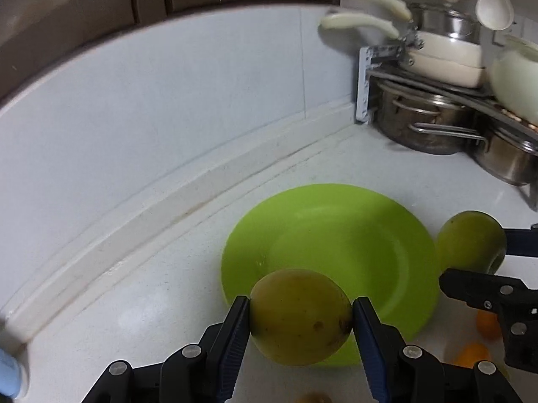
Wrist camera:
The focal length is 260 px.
Which side edge of the image is the green plate seen at 350,234 not close to, right or left?
left
Imagine wiping the image blank with a sideways stroke beginning at the left border. Does the green plate seen at 350,234 vanish ahead of the centre point?
no
